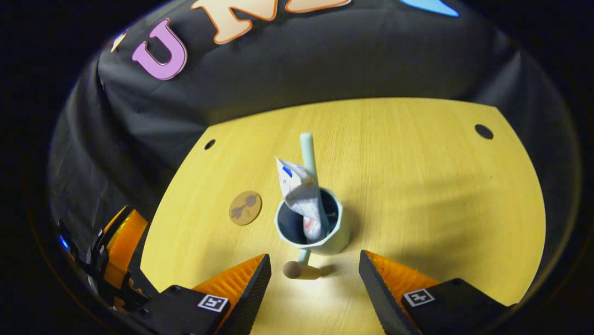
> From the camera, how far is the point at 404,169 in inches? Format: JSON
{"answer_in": 10.8}
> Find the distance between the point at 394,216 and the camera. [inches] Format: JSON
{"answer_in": 9.0}
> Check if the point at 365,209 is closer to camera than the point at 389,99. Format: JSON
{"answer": true}
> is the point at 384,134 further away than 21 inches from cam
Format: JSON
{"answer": false}
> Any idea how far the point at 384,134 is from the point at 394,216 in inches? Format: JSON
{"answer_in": 8.4}
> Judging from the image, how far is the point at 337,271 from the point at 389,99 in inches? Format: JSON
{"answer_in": 19.5}
